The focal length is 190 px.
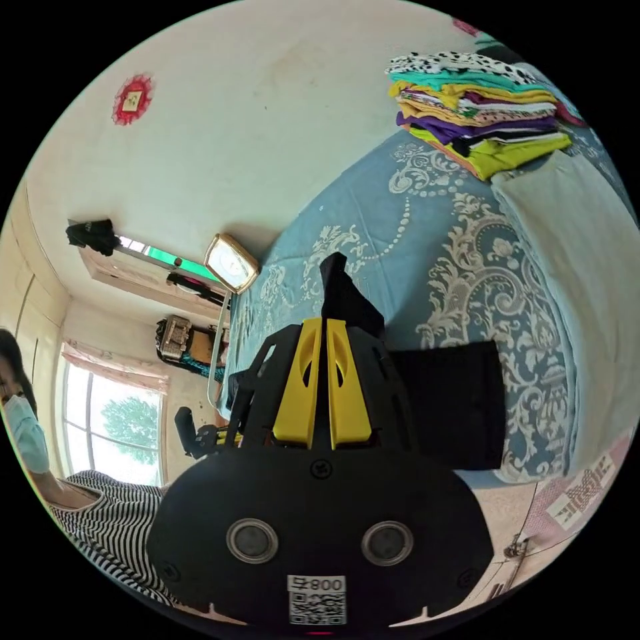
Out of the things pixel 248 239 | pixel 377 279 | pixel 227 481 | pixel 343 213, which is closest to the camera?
pixel 227 481

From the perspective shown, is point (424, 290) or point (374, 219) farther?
point (374, 219)

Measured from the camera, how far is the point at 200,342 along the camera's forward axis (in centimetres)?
214.6

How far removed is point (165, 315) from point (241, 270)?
169.6 centimetres

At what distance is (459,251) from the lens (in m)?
0.243

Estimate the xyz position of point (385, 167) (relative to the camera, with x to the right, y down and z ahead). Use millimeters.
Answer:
(188, -474, 426)

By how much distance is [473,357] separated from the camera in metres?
0.196

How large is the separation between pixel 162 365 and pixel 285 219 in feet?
9.301

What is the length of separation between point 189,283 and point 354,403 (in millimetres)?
1460

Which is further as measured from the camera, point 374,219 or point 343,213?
point 343,213

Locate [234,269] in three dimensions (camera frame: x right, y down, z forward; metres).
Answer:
(-0.549, -0.348, 1.050)

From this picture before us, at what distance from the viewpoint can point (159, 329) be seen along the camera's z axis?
1771 mm

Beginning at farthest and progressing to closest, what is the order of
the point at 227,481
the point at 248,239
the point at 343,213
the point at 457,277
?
the point at 248,239 > the point at 343,213 > the point at 457,277 > the point at 227,481

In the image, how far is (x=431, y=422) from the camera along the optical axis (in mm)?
214

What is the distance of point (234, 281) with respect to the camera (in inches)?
44.59

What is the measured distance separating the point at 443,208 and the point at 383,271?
0.181 m

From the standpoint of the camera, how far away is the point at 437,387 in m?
0.223

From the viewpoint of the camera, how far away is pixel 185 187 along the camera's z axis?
586 millimetres

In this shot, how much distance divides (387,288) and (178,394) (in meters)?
3.221

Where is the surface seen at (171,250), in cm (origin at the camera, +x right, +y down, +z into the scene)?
(-102.7, -50.8, 96.0)

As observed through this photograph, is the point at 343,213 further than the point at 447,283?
Yes

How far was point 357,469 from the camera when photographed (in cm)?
4.4

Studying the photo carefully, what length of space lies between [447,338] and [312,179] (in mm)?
771
